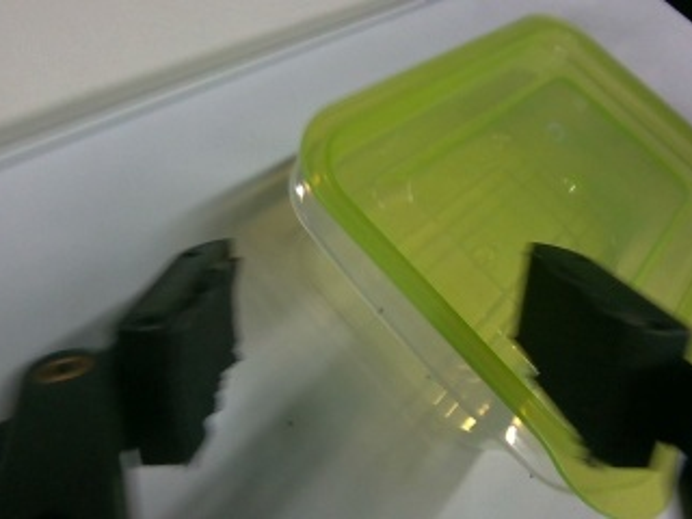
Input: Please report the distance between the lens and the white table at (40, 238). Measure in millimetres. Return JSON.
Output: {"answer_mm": 124}
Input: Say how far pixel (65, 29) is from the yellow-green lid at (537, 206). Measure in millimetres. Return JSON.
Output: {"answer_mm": 182}
